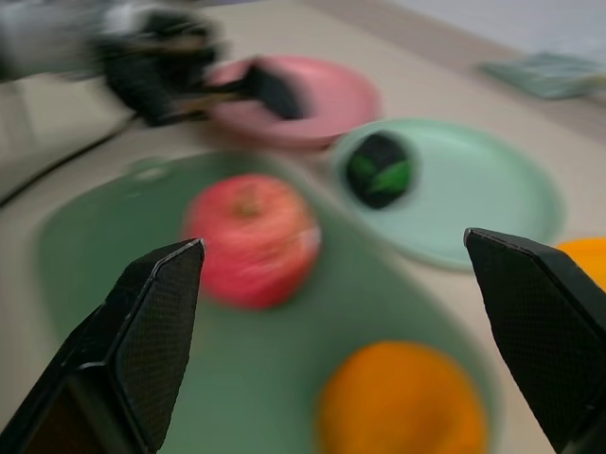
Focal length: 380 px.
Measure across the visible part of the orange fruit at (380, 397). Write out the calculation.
Actual span ≈ 6.9 cm
Opposite edges: (320, 397), (477, 397)
Apparent span = 477 - 320 = 157 px
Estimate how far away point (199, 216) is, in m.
0.20
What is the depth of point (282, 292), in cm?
22.2
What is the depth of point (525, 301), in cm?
7.5
